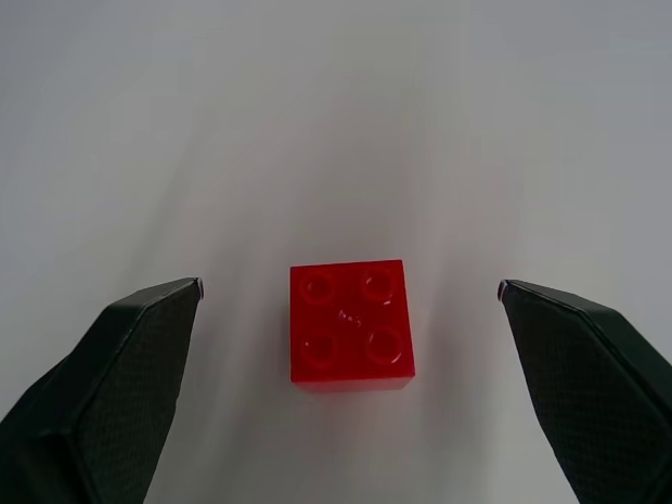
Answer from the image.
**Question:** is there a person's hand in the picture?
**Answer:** no, there isn't

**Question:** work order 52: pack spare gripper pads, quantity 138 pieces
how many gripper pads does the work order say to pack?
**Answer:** it says to pack 138 pieces.

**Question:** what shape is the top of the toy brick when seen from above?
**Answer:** it's roughly square.

**Question:** dist the spot at 434,410 to the red cube at 351,325? I need it in mm.
**Answer:** around 38 millimetres

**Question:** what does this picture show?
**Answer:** a red toy brick with four studs sits on a plain pale surface between two dark gripper fingers.

